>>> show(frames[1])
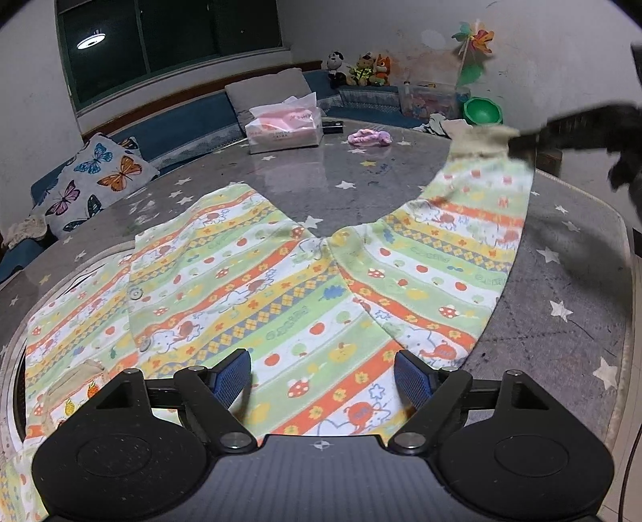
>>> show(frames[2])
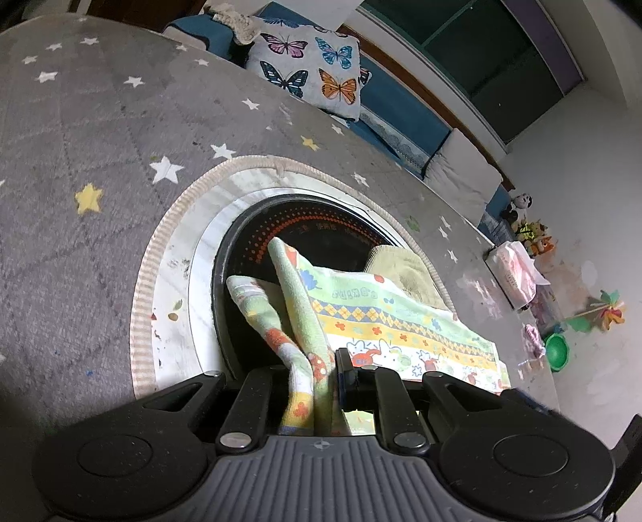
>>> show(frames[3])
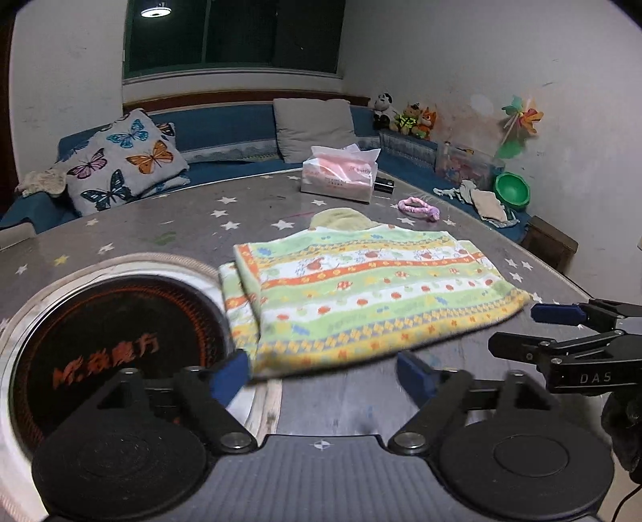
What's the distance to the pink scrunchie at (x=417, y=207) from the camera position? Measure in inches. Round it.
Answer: 19 inches.
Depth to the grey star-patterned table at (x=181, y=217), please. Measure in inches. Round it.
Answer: 16 inches.
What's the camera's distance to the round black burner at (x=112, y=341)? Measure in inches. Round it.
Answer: 8 inches.
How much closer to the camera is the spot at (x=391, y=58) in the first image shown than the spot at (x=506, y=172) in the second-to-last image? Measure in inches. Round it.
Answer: 28 inches.
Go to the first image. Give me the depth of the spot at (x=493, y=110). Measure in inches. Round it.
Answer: 55 inches.
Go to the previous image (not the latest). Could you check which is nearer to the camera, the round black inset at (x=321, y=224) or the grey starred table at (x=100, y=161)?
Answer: The grey starred table.
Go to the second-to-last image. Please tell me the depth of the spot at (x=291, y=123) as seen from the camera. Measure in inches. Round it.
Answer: 13 inches.
